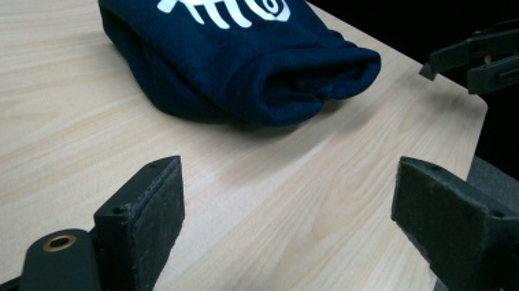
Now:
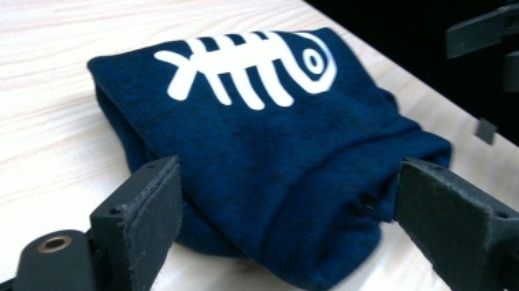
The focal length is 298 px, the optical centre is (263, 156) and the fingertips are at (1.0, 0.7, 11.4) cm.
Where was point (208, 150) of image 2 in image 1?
[187, 40]
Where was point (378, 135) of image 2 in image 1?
[318, 45]
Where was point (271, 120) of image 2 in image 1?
[234, 32]
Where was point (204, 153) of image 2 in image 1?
[185, 41]
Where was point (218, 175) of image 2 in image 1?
[195, 55]
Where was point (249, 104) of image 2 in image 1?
[218, 25]
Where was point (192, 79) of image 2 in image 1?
[174, 4]
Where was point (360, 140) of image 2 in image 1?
[303, 45]
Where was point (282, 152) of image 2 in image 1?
[241, 44]
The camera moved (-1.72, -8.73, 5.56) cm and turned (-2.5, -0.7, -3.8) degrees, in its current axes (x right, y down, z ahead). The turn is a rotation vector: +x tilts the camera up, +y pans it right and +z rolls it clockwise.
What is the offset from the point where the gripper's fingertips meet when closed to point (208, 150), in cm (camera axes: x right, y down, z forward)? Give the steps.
Same point in image 1: (187, 40)
Lens distortion: small
Without the rotation = (187, 40) rotated by (2.5, 0.7, 3.8) degrees = (198, 20)
Disparity in y = 20 - 150 = -130 px
Pixels from centre = 20 - 156 = -136 px
Depth = (focal length * move down - pixels from centre * move ahead) / disparity = (298 * (-8.73) - (-136) * 5.56) / (-130) = (-2601.54 - (-756.16)) / (-130) = -1845.38 / (-130) = 14.2 cm
Right of the camera = (x - centre x) * depth / focal length = (208 - 263) * 14.2 / 298 = -2.6 cm
Down from the camera = (y - centre y) * depth / focal length = (150 - 156) * 14.2 / 298 = -0.3 cm
Offset = (right, down, depth) - fingertips = (-2.6, -0.3, 14.2) - (1.0, 0.7, 11.4) = (-3.6, -1.0, 2.8) cm
Between the fingers? no
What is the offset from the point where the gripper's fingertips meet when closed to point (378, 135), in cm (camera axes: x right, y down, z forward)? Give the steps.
Same point in image 1: (318, 45)
Lens distortion: small
Without the rotation = (318, 45) rotated by (2.5, 0.7, 3.8) degrees = (331, 34)
Disparity in y = 34 - 135 = -101 px
Pixels from centre = 34 - 156 = -122 px
Depth = (focal length * move down - pixels from centre * move ahead) / disparity = (298 * (-8.73) - (-122) * 5.56) / (-101) = (-2601.54 - (-678.32)) / (-101) = -1923.22 / (-101) = 19.0 cm
Right of the camera = (x - centre x) * depth / focal length = (378 - 263) * 19.0 / 298 = 7.3 cm
Down from the camera = (y - centre y) * depth / focal length = (135 - 156) * 19.0 / 298 = -1.3 cm
Offset = (right, down, depth) - fingertips = (7.3, -1.3, 19.0) - (1.0, 0.7, 11.4) = (6.3, -2.0, 7.6) cm
Between the fingers? no
